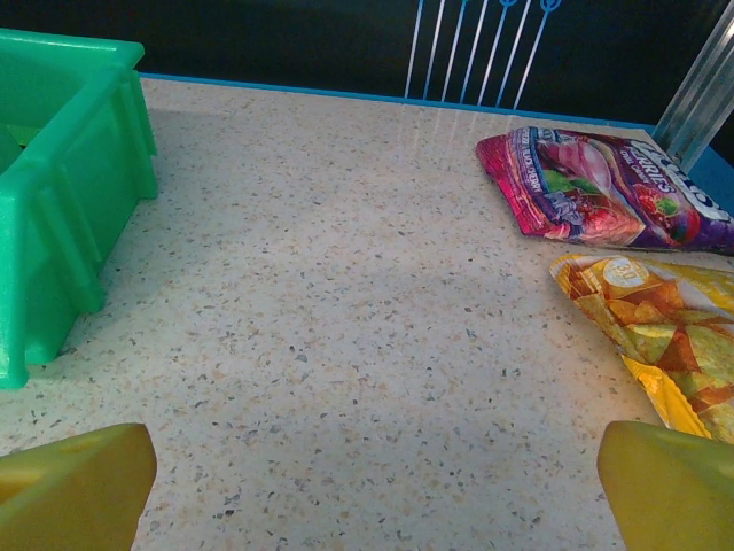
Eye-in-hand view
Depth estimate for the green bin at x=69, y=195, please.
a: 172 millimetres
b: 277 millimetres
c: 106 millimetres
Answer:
a
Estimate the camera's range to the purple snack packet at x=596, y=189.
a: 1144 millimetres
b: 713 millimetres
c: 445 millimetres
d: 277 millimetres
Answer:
d
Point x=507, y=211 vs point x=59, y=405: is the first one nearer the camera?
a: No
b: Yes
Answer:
a
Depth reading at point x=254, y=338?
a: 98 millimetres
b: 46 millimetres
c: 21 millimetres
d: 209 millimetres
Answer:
d
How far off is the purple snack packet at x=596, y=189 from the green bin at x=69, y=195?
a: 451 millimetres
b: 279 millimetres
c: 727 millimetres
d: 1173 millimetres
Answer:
b
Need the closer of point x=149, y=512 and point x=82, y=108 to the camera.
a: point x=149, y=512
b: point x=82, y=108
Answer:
a
